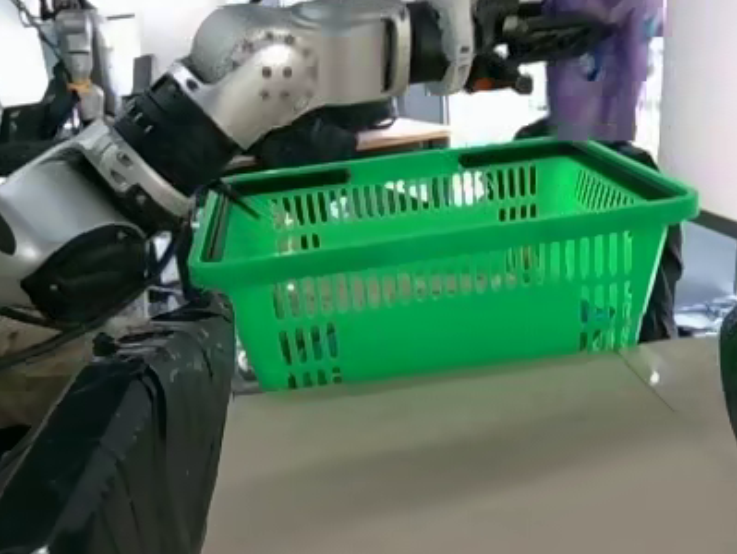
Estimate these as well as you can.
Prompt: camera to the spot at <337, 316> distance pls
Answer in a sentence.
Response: From where the picture was taken, the spot at <337, 316> is about 57.3 cm away.

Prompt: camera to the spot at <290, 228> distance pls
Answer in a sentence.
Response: From where the picture was taken, the spot at <290, 228> is about 80.3 cm away.

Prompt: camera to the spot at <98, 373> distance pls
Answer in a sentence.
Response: From where the picture was taken, the spot at <98, 373> is about 7.5 cm away.

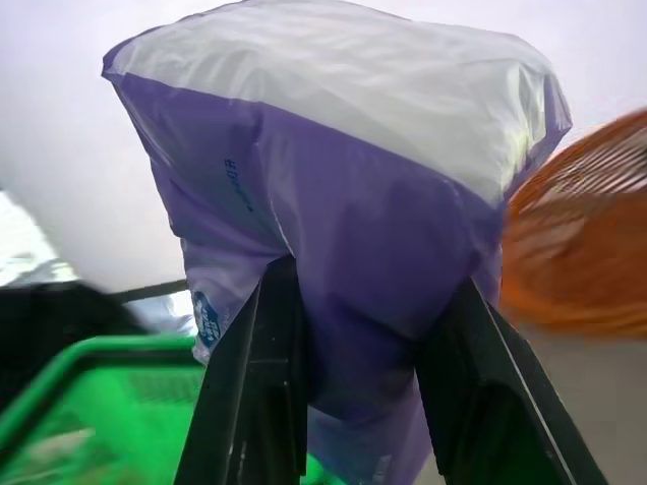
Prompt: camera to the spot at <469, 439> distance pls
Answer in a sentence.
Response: From where the picture was taken, the spot at <469, 439> is about 6.3 cm away.

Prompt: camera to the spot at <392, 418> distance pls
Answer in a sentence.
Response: From where the picture was taken, the spot at <392, 418> is about 8.3 cm away.

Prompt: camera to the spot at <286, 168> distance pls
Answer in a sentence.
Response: From where the picture was taken, the spot at <286, 168> is about 6.5 cm away.

